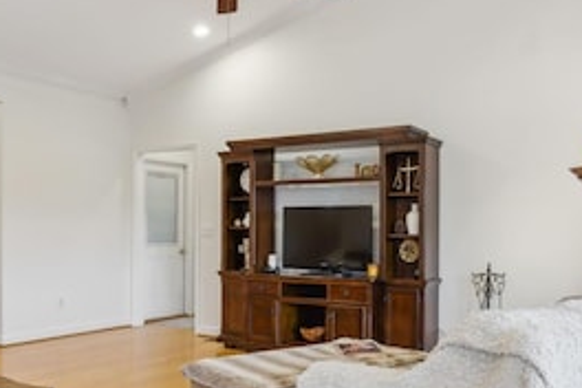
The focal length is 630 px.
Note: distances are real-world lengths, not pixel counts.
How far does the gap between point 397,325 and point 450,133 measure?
1646 mm

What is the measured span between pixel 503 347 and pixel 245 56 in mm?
5315

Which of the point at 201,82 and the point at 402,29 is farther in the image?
the point at 201,82

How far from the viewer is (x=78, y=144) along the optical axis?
687 cm

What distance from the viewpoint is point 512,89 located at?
4.97 metres

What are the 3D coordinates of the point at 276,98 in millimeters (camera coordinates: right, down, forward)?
(-123, -914, 6289)

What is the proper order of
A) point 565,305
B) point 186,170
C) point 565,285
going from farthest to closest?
point 186,170 > point 565,285 > point 565,305

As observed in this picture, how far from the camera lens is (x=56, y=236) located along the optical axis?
663 cm

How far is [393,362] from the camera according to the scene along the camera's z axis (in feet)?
9.86

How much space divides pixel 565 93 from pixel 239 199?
9.93 ft

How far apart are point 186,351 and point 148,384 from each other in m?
1.20

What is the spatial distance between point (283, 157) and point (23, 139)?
100 inches

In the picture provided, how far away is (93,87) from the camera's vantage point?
274 inches

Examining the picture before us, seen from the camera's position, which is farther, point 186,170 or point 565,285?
point 186,170

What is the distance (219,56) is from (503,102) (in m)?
3.03

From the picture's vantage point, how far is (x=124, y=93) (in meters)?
7.30

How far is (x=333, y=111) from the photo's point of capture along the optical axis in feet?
19.5

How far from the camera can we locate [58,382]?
15.2ft

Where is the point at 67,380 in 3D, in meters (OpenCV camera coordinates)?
(-1.63, 1.38, 4.67)

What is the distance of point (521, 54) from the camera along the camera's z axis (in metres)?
4.93

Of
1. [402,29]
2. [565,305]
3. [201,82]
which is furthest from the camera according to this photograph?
[201,82]

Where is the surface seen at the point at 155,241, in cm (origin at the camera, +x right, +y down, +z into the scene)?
(-162, 59, 773)

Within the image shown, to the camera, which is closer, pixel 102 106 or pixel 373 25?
pixel 373 25
